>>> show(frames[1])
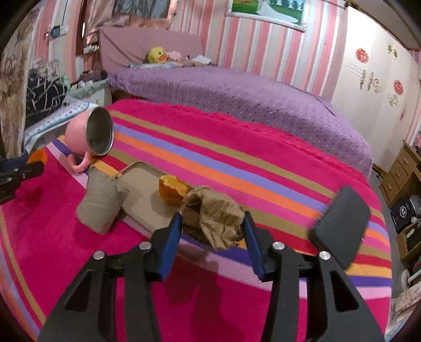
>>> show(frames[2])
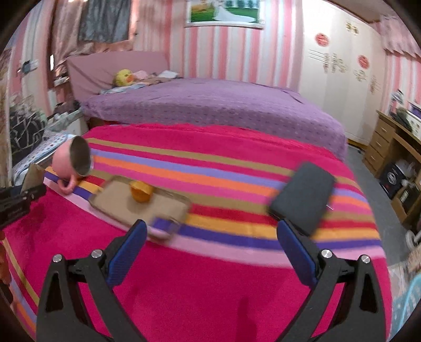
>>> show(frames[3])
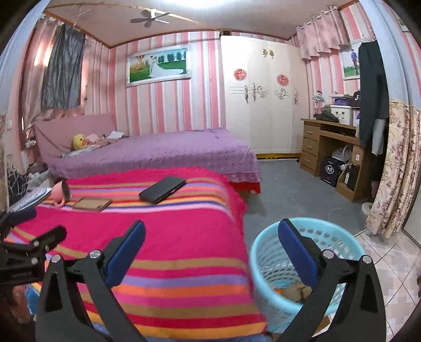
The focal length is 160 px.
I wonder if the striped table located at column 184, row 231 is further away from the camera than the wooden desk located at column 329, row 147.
No
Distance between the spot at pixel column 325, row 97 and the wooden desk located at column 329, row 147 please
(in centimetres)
78.3 cm
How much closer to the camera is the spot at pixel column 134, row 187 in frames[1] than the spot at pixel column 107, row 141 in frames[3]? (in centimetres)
187.3 cm
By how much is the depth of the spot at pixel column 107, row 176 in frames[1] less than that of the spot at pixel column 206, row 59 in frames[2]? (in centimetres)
218.8 cm
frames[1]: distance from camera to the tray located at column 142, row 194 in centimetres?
17.9 cm
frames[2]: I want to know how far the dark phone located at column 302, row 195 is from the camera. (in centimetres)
20.6 cm
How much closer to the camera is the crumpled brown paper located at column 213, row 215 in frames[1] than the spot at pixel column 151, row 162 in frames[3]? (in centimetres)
105.1 cm
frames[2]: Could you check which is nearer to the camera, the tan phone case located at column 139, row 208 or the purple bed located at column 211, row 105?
The tan phone case
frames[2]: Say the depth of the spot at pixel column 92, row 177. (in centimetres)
24.1 cm
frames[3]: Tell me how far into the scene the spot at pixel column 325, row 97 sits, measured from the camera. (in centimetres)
175.5 cm
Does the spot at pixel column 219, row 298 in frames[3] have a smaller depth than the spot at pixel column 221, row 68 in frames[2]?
Yes
